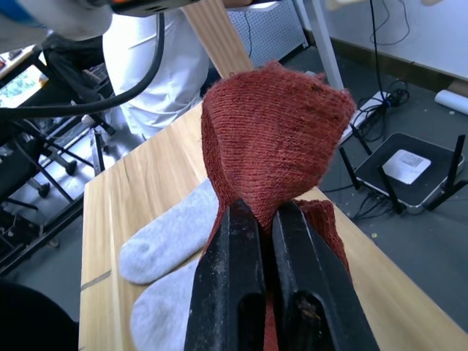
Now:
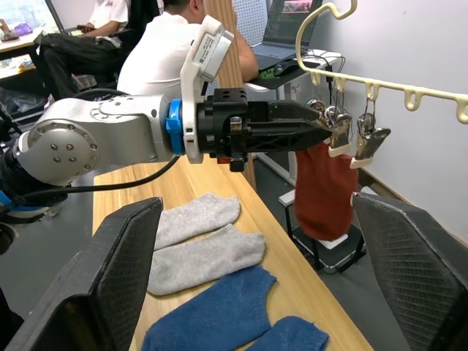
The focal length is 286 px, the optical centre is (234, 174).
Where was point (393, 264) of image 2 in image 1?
on the gripper
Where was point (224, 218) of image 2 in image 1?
hidden
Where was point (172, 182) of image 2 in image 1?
[169, 168]
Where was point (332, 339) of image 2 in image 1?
out of view
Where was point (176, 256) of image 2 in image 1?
[178, 289]
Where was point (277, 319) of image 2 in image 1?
out of view
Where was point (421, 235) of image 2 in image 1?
on the gripper
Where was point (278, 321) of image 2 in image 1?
out of view
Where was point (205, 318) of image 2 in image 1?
out of view
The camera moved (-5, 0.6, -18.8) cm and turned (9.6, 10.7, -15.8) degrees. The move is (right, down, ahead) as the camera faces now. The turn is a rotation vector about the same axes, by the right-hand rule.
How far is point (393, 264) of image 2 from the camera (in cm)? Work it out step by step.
In image 1: it moves with the camera, so can't triangulate
Depth by eye ≈ 7.9 cm
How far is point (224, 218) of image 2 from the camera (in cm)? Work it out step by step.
In image 1: hidden, so can't triangulate
Depth by eye ≈ 47.2 cm
